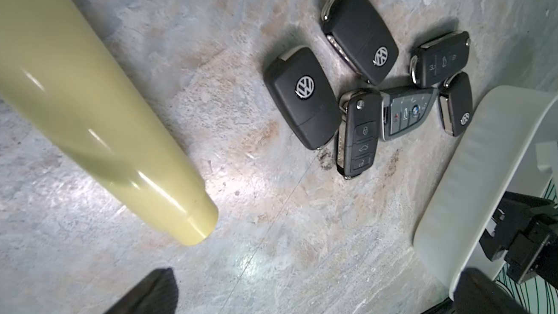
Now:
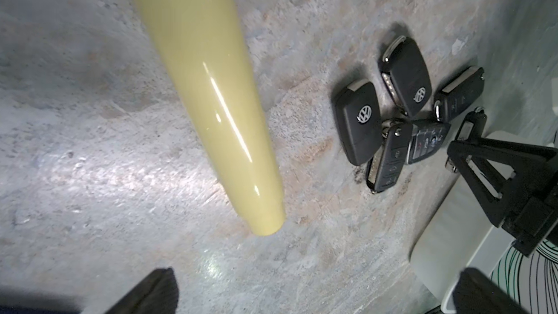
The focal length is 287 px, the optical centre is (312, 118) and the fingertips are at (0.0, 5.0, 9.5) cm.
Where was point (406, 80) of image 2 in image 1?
[356, 40]
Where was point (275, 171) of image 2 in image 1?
[191, 171]
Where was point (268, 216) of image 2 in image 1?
[190, 224]
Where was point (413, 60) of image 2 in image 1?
[360, 15]
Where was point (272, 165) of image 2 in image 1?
[184, 165]
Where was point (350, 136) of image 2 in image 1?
[292, 115]
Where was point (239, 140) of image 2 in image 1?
[104, 145]
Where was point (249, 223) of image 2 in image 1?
[171, 234]
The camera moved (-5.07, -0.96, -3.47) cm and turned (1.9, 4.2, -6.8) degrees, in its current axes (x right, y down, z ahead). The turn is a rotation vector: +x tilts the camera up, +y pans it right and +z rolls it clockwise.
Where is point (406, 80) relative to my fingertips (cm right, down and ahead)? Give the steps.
In image 1: (356, 40)
Lens distortion: small
Without the rotation = (356, 40) rotated by (-1.9, -4.2, 6.8) degrees = (343, 55)
Parallax in x = 343 - 406 = -63 px
Pixels from centre = 343 - 312 = 31 px
Depth = (focal length * move right - pixels from centre * move ahead) / parallax = (287 * (-5.07) - 31 * (-3.47)) / (-63) = (-1455.09 - (-107.57)) / (-63) = -1347.52 / (-63) = 21.4 cm
Right of the camera = (x - centre x) * depth / focal length = (406 - 312) * 21.4 / 287 = 7.0 cm
Down from the camera = (y - centre y) * depth / focal length = (80 - 118) * 21.4 / 287 = -2.8 cm
Offset = (right, down, depth) - fingertips = (7.0, -2.8, 21.4) - (0.0, 5.0, 9.5) = (7.0, -7.8, 11.9) cm
Would closing now pinch that exact spot? no
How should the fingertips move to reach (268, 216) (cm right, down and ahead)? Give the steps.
In image 1: (190, 224)
Lens distortion: small
Without the rotation = (190, 224) rotated by (-1.9, -4.2, 6.8) degrees = (150, 222)
Parallax in x = 150 - 268 = -118 px
Pixels from centre = 150 - 312 = -162 px
Depth = (focal length * move right - pixels from centre * move ahead) / parallax = (287 * (-5.07) - (-162) * (-3.47)) / (-118) = (-1455.09 - 562.14) / (-118) = -2017.23 / (-118) = 17.1 cm
Right of the camera ~ -2.7 cm
Down from the camera ~ 5.5 cm
Offset = (right, down, depth) - fingertips = (-2.7, 5.5, 17.1) - (0.0, 5.0, 9.5) = (-2.7, 0.5, 7.6) cm
Would closing now pinch that exact spot? no
